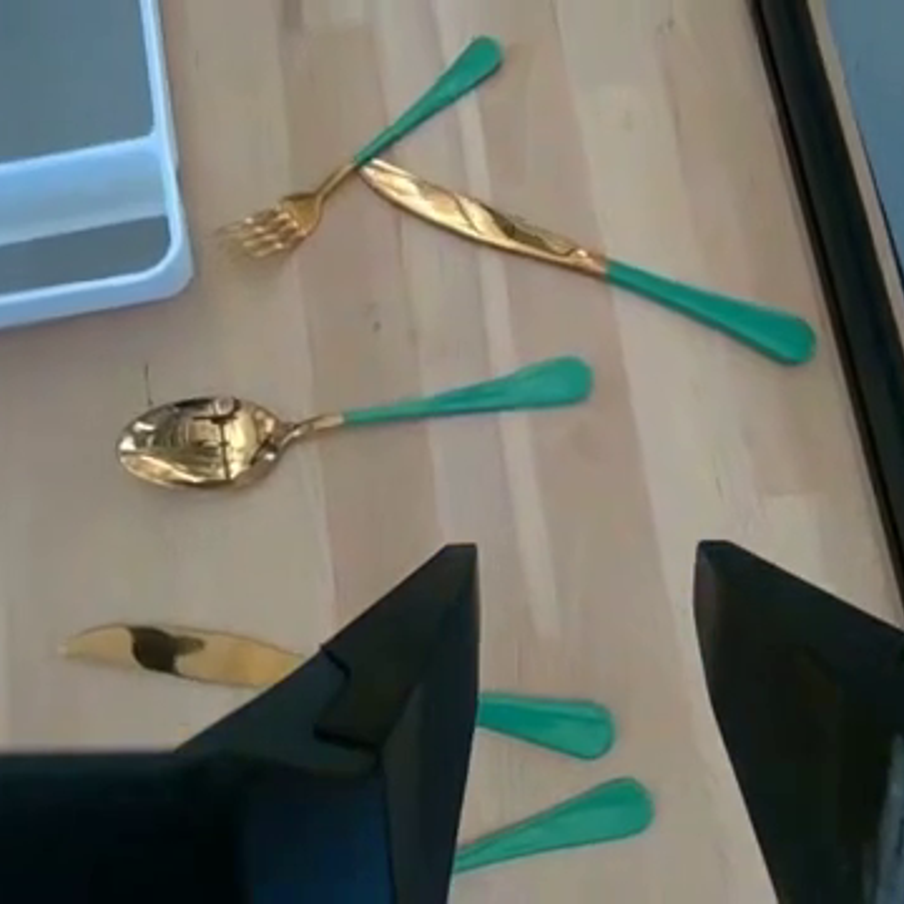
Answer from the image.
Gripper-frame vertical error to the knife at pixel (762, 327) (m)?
0.024 down
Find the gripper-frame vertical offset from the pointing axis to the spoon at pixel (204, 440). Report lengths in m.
0.064 down
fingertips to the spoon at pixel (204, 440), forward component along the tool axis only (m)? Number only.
0.232
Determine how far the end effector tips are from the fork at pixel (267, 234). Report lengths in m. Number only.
0.324
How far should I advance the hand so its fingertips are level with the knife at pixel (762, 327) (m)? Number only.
0.274
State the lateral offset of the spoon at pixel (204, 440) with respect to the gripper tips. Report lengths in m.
0.143 left
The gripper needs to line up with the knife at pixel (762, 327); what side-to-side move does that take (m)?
0.103 right
